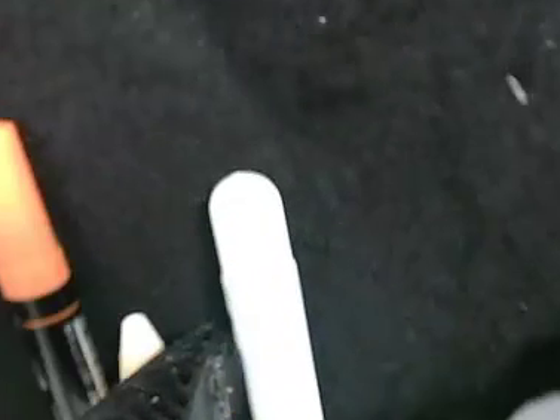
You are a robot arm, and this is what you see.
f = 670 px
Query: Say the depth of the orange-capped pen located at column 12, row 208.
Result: 4.1 inches
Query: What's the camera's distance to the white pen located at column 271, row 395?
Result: 4.4 inches
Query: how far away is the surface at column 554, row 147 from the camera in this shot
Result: 4.2 inches
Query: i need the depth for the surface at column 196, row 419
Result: 4.0 inches
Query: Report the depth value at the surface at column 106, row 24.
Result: 4.1 inches
